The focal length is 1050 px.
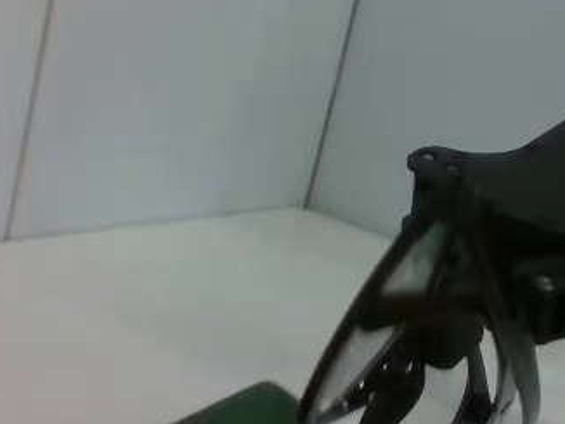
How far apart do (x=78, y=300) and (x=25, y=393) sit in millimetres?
136

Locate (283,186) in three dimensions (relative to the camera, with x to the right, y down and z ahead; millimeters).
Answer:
(1, -24, 960)

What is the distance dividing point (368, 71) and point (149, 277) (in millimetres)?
381

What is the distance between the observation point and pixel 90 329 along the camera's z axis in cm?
55.4

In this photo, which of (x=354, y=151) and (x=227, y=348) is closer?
(x=227, y=348)

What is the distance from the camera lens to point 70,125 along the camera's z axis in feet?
2.21

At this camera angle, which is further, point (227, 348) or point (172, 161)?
point (172, 161)

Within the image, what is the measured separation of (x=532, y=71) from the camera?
0.89 metres

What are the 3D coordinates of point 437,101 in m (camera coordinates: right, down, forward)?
(0.138, -0.099, 0.934)

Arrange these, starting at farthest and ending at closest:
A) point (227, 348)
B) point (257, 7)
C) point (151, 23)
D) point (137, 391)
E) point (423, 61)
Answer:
point (423, 61), point (257, 7), point (151, 23), point (227, 348), point (137, 391)

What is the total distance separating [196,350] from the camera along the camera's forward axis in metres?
0.56

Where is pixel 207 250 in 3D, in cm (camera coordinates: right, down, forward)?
(-5.4, 2.8, 76.3)

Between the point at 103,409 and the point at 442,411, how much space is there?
0.629 ft

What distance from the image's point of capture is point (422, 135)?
943 millimetres

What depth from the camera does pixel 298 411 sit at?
1.007ft

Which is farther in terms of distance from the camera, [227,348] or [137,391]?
[227,348]

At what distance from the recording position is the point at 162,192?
78.7 cm

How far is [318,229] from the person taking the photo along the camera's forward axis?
0.92 meters

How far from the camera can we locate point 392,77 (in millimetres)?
954

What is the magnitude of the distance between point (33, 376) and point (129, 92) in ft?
0.92

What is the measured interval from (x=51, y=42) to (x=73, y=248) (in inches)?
5.27

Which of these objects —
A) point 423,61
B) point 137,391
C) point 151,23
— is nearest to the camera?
point 137,391

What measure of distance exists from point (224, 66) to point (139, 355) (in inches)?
12.91
